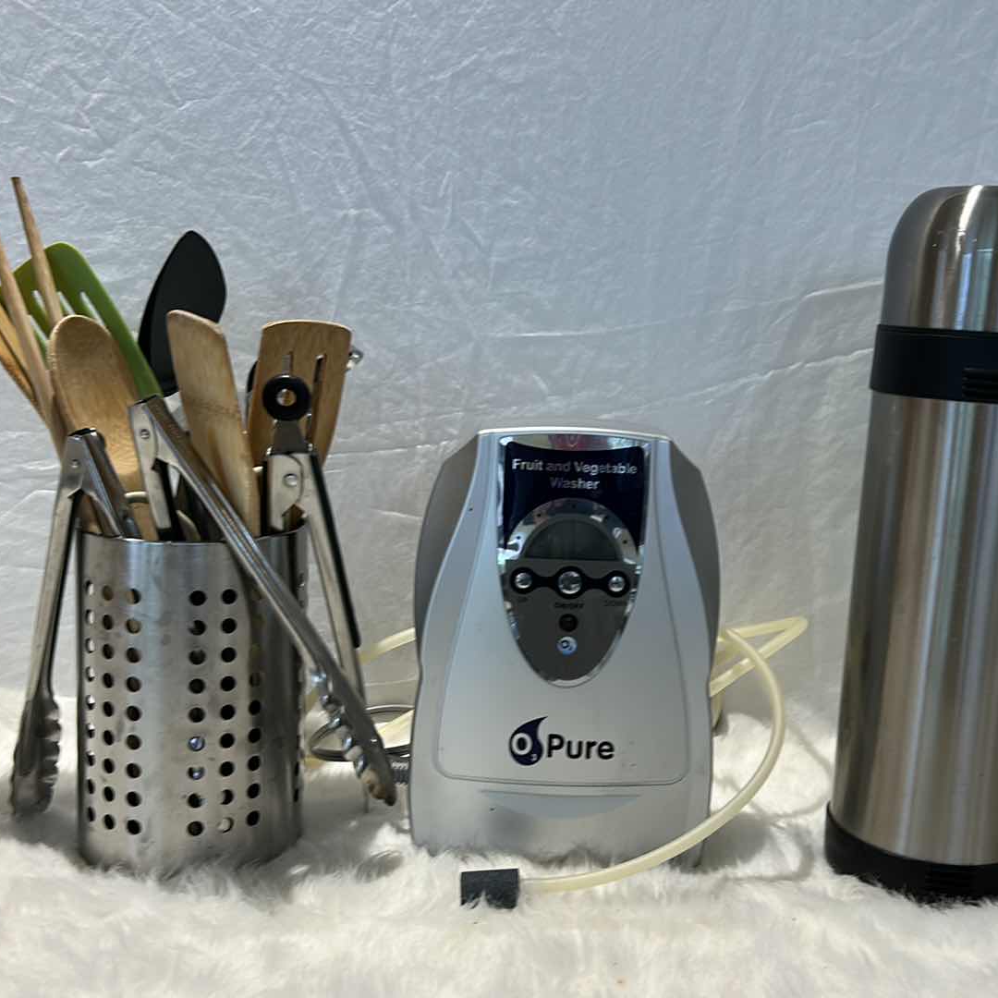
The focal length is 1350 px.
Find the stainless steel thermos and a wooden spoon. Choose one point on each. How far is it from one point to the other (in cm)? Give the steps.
Stainless steel thermos: at (964, 539), depth ≈ 61.3 cm
Wooden spoon: at (100, 398), depth ≈ 60.9 cm
Difference across the image ≈ 39.6 cm
Depth difference = 61.3 − 60.9 = 0.4 cm
Total distance = √(difference across the image² + depth difference²) = √(39.6² + 0.4²) = 39.6 cm
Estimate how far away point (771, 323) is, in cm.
81.5
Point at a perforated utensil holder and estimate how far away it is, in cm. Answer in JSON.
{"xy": [185, 705], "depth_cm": 62.0}
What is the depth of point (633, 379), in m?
0.826
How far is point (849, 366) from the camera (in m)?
0.812
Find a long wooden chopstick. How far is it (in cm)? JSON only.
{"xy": [16, 310], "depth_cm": 60.4}
